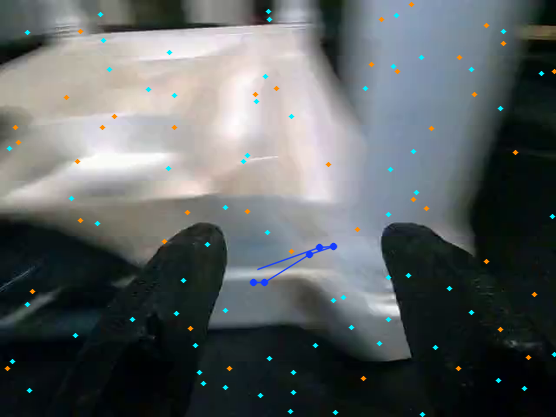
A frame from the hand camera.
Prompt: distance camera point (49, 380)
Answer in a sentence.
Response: The camera is 0.166 m from point (49, 380).

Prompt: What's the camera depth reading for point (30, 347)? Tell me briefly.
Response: Around 0.182 m.

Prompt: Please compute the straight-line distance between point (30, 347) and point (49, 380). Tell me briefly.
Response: Somewhere around 0.028 m.

